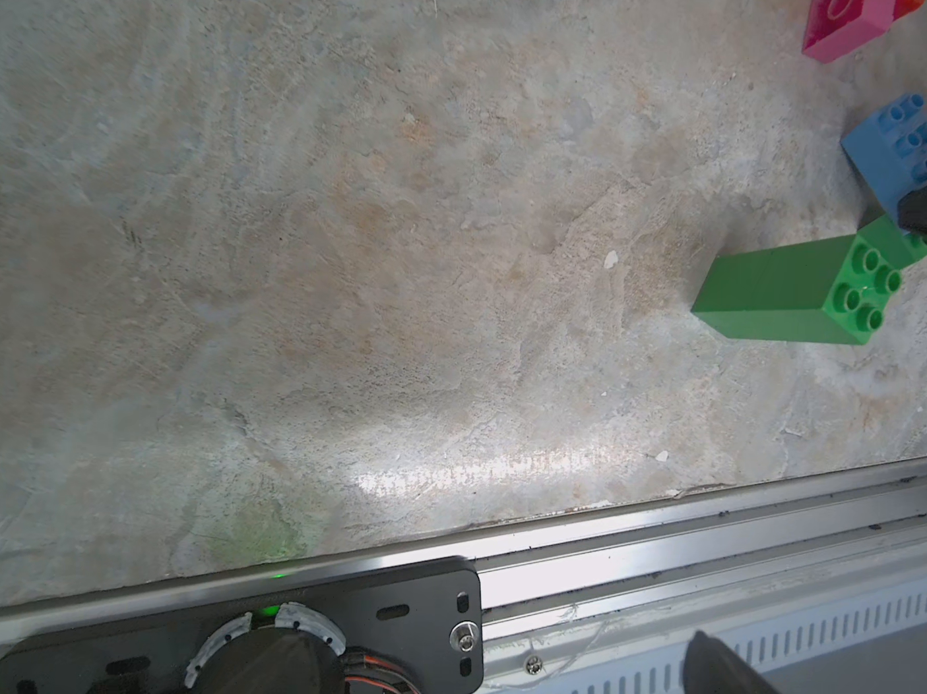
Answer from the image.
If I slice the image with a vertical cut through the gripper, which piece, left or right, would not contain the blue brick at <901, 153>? Left.
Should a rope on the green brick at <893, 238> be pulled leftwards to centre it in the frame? Yes.
